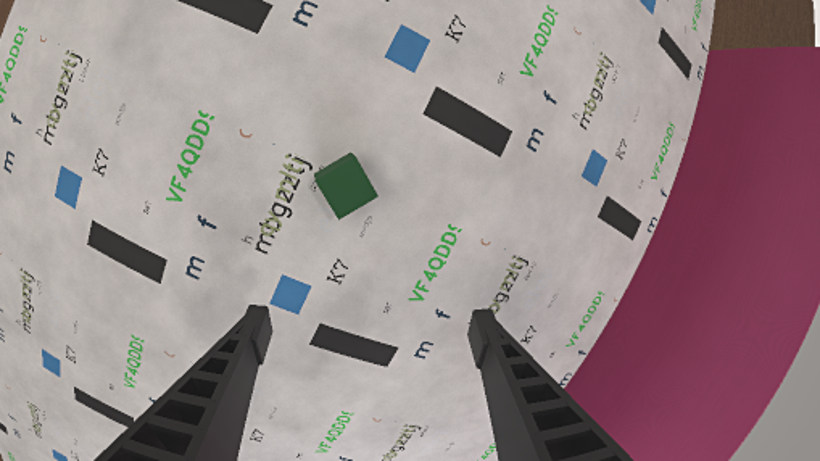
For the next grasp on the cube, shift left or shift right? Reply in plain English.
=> Going by the photo, left.
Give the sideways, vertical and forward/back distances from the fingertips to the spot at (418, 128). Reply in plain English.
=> To get to the spot at (418, 128): 1.3 inches to the right, 1.6 inches up and 6.2 inches forward.
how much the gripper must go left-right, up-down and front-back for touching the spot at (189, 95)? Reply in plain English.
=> 5.1 inches to the left, 2.8 inches up and 5.3 inches forward to get there.
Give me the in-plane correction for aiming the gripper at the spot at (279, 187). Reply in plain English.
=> Translate 2.6 inches to the left and 0.1 inches up.
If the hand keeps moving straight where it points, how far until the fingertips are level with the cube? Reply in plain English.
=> 4.4 inches along the approach axis.
